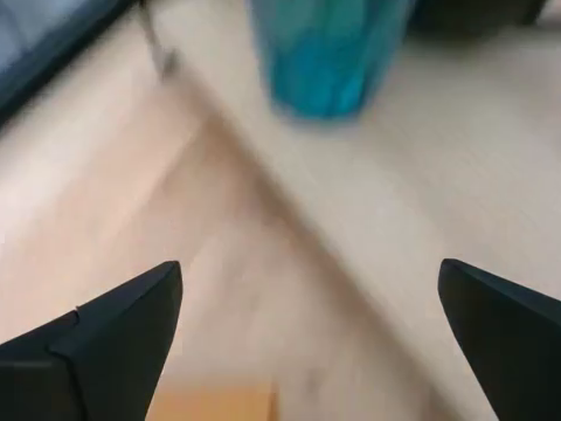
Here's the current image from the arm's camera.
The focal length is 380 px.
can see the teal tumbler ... True
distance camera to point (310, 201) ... 18.1 cm
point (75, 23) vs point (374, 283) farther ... Point (75, 23)
